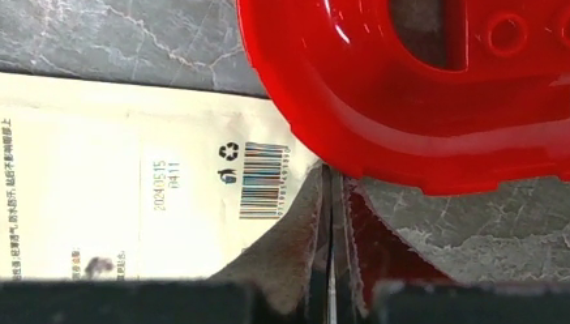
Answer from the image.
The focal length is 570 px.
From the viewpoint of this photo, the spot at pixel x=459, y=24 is 0.117 m away.
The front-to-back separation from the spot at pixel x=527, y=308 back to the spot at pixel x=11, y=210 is 0.125 m.
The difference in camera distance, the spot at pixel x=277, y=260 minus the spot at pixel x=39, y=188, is -0.067 m.
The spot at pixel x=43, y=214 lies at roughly 0.158 m from the camera.
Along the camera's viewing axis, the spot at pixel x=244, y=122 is 0.145 m out.
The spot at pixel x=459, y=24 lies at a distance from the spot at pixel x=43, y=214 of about 0.117 m.
